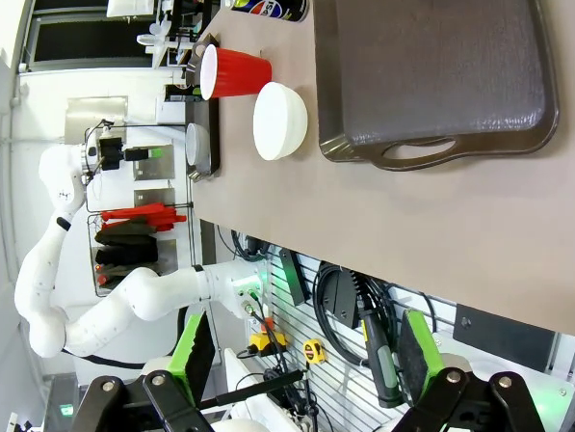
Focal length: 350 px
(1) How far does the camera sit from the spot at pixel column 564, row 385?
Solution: roughly 282 millimetres
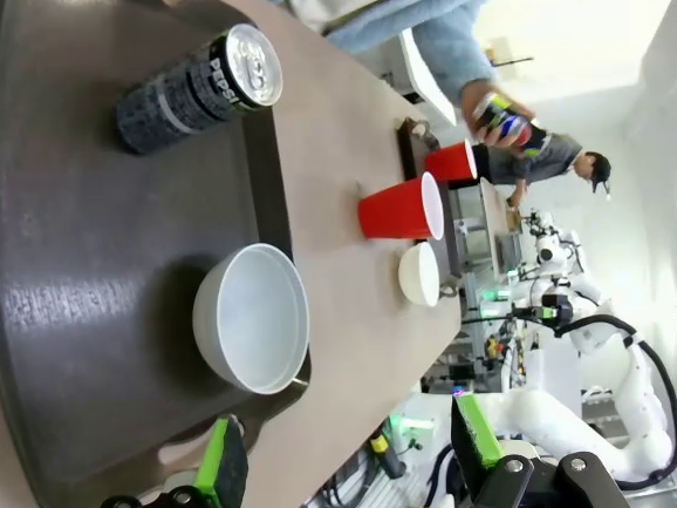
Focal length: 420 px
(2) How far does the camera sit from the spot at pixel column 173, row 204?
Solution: roughly 302 millimetres
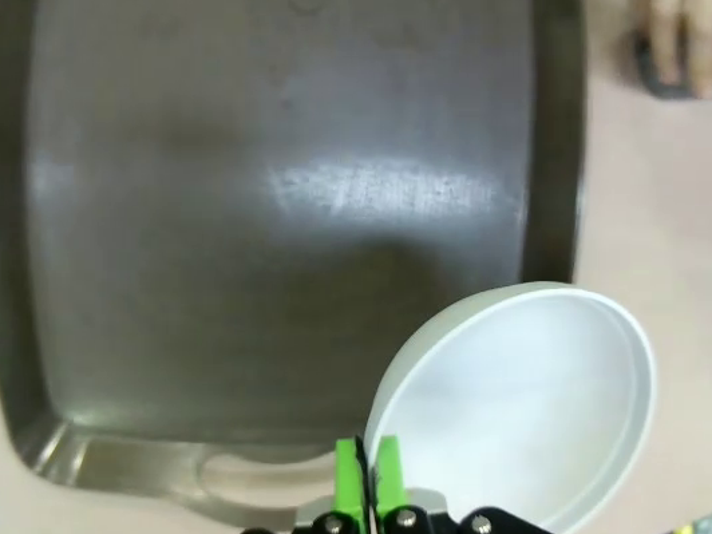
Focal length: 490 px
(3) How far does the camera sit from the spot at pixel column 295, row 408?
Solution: roughly 243 millimetres
